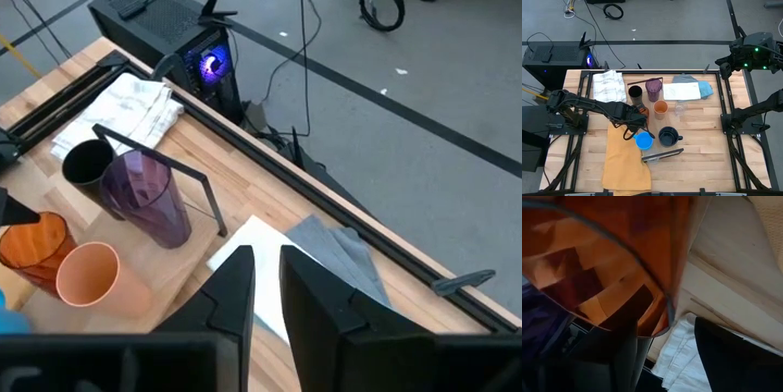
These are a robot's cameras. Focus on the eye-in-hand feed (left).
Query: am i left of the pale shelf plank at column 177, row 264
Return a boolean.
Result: false
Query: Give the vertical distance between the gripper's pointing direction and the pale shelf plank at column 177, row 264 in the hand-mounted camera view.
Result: down: 22.8 centimeters
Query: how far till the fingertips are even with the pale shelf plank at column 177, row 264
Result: 37.1 centimeters
